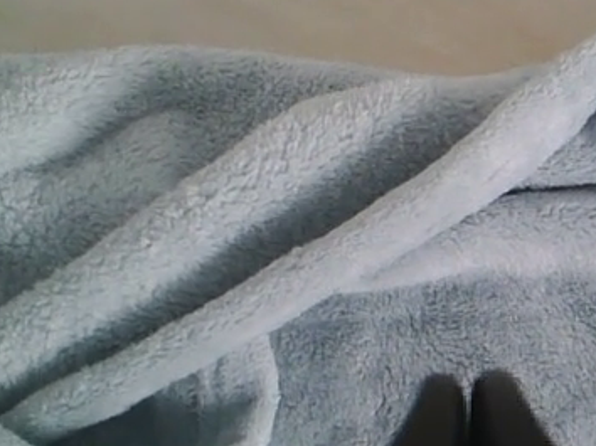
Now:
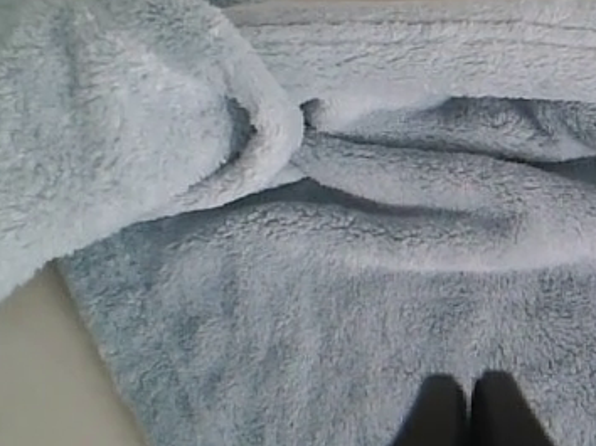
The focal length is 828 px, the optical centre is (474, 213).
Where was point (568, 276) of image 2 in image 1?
[452, 286]
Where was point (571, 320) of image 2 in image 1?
[459, 331]
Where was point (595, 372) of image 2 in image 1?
hidden
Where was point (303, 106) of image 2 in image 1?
moved
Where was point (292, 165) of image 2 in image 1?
moved
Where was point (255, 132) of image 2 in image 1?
moved
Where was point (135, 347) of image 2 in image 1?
out of view
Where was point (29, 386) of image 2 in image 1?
out of view
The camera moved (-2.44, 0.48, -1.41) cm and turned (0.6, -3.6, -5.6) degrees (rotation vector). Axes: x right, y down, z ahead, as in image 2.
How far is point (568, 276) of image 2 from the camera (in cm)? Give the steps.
Same point in image 1: (452, 286)
Lens distortion: small
With the camera's turn undone = (452, 286) rotated by (-0.6, 3.6, 5.6) degrees = (497, 295)
Parallax in x = 497 - 568 = -71 px
Pixels from centre = 497 - 474 = 23 px
Depth = (focal length * move right - pixels from centre * move ahead) / parallax = (828 * (-2.44) - 23 * (-1.41)) / (-71) = (-2020.32 - (-32.43)) / (-71) = -1987.89 / (-71) = 28.0 cm
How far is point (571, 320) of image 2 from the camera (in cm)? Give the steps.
Same point in image 1: (459, 331)
Lens distortion: small
With the camera's turn undone = (459, 331) rotated by (-0.6, 3.6, 5.6) degrees = (499, 340)
Parallax in x = 499 - 571 = -72 px
Pixels from centre = 499 - 474 = 25 px
Depth = (focal length * move right - pixels from centre * move ahead) / parallax = (828 * (-2.44) - 25 * (-1.41)) / (-72) = (-2020.32 - (-35.25)) / (-72) = -1985.07 / (-72) = 27.6 cm
